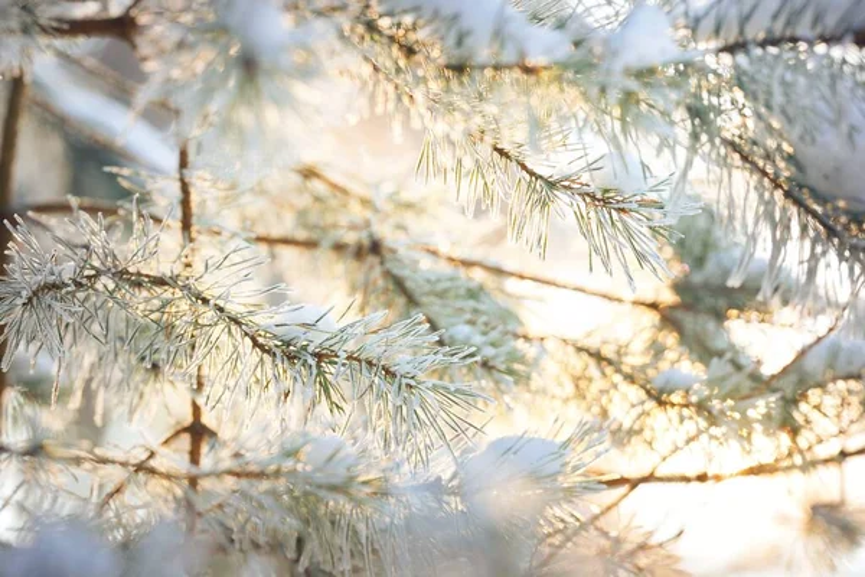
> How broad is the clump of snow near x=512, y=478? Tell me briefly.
Approximately 7.5 cm.
